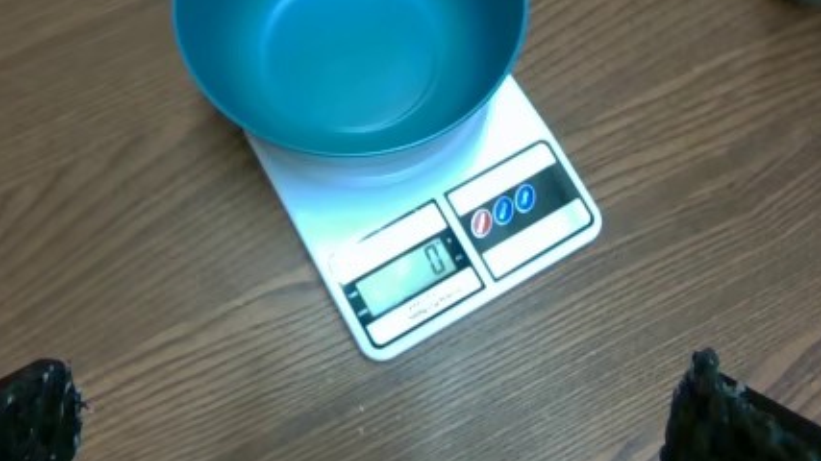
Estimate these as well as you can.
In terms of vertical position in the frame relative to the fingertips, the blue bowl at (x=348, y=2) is further up.
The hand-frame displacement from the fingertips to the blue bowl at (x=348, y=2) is 2.0 centimetres to the left, 0.3 centimetres up and 29.6 centimetres forward.
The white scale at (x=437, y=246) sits 33.9 centimetres from the camera.
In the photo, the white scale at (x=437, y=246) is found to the right of the gripper.
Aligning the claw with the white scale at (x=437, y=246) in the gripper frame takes 2.9 centimetres to the right and 11.2 centimetres down.
